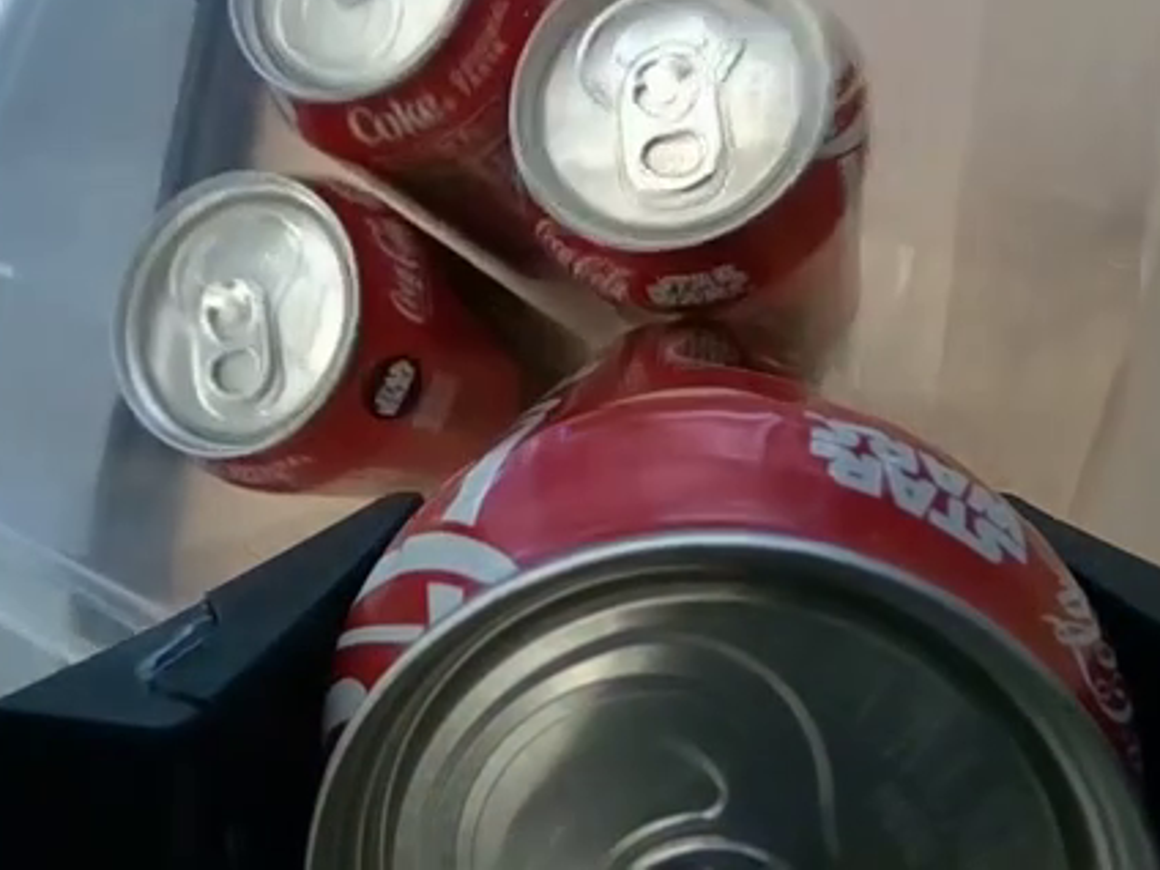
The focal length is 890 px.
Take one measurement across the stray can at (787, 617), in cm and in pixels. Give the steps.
Actual size ≈ 6.5 cm
Edges: (347, 619), (1091, 616)
Size in the image = √((1091 - 347)² + (619 - 616)²) = 744 px
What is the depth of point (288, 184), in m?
0.162
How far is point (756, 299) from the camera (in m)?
0.153
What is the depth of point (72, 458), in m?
0.319
